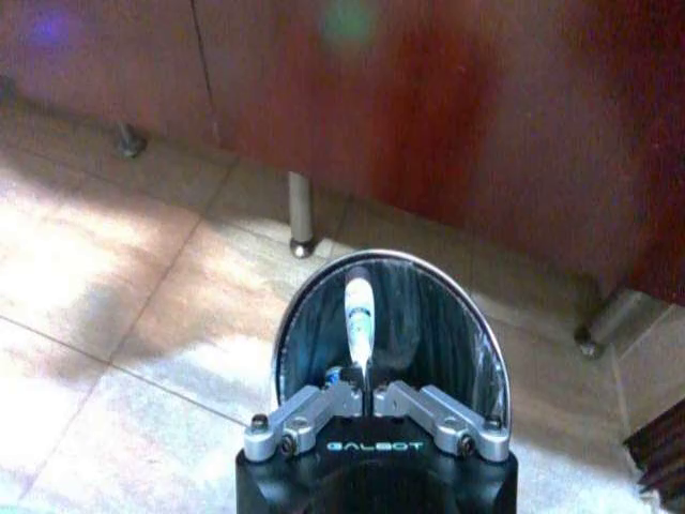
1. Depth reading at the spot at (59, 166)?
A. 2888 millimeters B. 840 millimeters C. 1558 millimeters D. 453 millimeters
B.
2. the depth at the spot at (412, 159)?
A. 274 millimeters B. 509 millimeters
B.
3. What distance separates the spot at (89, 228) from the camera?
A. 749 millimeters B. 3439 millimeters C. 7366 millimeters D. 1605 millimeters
A.
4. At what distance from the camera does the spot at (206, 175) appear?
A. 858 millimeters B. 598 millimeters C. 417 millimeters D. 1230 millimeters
A.
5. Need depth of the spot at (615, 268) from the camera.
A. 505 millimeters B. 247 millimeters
A.
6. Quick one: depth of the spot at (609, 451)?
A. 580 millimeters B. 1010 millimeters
A.
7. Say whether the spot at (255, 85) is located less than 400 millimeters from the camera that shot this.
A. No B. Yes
A.
